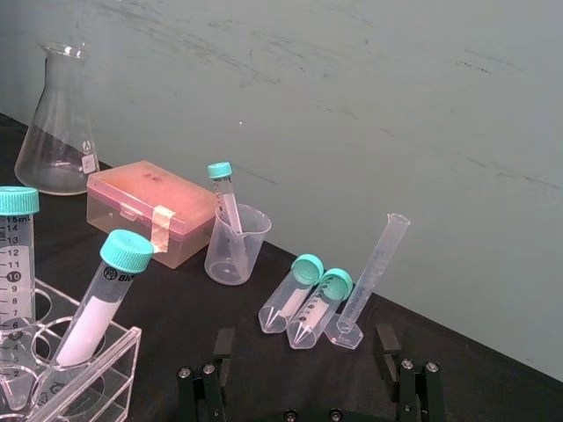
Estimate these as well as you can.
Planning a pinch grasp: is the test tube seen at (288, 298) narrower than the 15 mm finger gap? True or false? false
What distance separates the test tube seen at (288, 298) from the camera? 13.5 in
